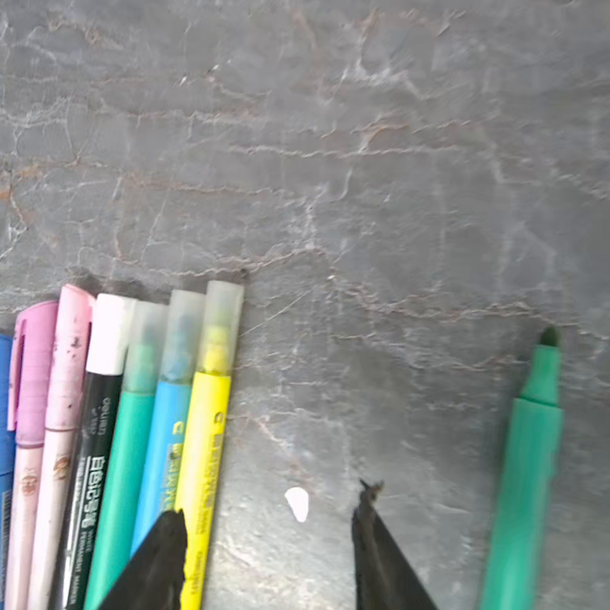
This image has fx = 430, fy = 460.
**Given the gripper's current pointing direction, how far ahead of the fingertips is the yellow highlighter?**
0.095 meters from the fingertips.

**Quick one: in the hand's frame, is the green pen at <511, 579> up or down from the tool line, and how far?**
Go 0.060 meters down.

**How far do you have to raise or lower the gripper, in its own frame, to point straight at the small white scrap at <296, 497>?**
Shift 0.060 meters down.

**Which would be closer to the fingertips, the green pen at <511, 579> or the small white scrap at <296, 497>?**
That would be the small white scrap.

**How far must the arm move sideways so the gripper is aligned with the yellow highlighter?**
Best guess: 0.013 meters left.

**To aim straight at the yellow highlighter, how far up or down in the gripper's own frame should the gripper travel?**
Jog 0.008 meters up.

